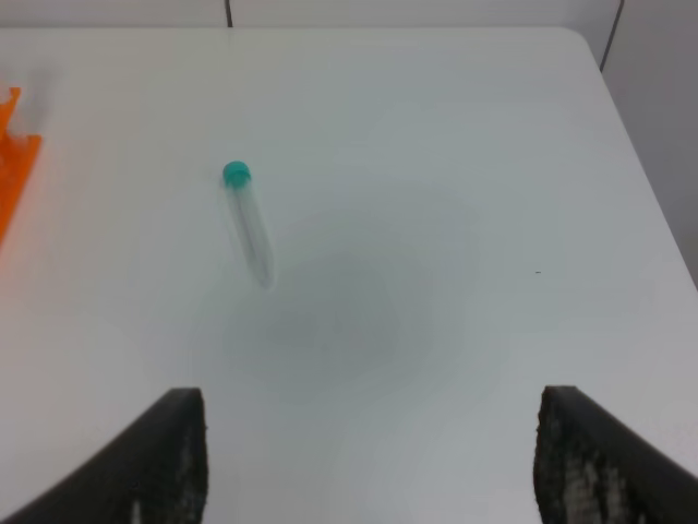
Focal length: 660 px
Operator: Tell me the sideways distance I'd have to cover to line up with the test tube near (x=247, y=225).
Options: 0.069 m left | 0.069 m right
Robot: 0.069 m left
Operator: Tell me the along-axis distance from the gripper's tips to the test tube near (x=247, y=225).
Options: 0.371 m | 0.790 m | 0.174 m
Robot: 0.371 m
